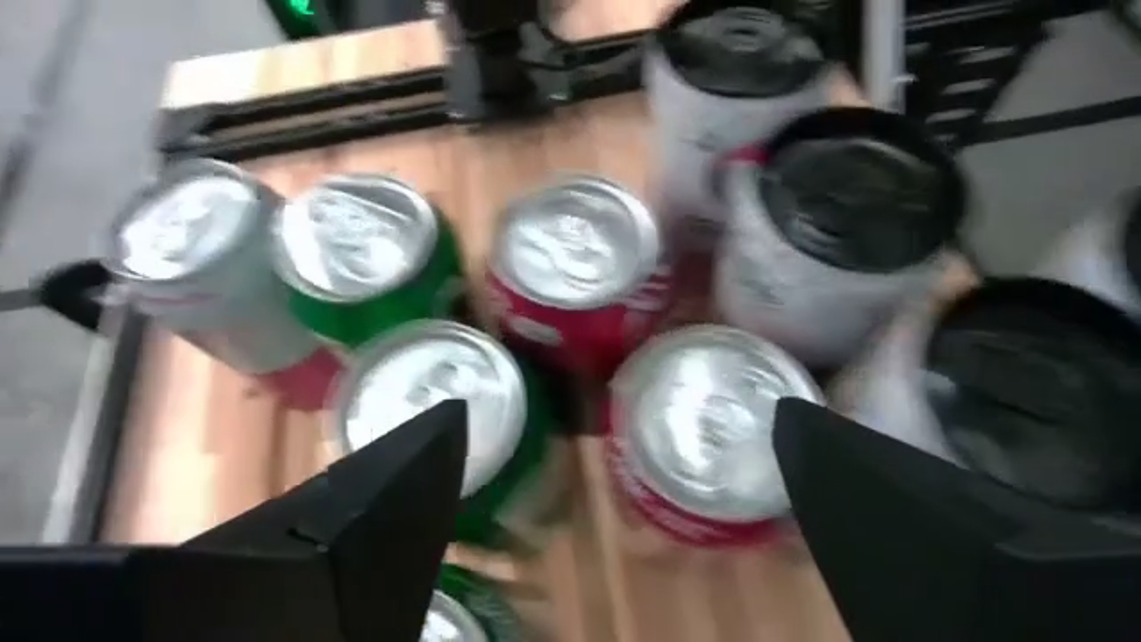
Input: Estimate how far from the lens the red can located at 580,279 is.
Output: 7.1in
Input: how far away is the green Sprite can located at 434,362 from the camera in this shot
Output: 6.7in
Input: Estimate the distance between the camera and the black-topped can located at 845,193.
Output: 6.0in
